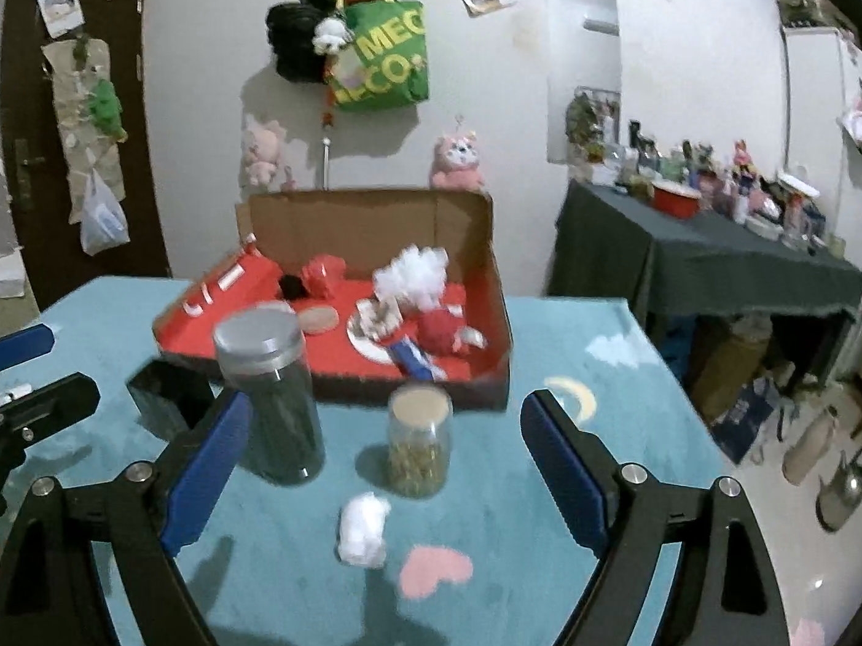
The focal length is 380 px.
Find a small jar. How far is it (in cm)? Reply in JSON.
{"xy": [418, 439], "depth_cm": 21.5}
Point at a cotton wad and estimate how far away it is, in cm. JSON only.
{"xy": [364, 528], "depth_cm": 20.5}
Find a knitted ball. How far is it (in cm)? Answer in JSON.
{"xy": [439, 328], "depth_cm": 38.9}
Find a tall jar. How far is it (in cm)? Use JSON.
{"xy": [270, 390], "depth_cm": 21.2}
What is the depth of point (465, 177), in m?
1.255
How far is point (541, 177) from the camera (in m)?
1.282
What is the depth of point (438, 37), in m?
1.121
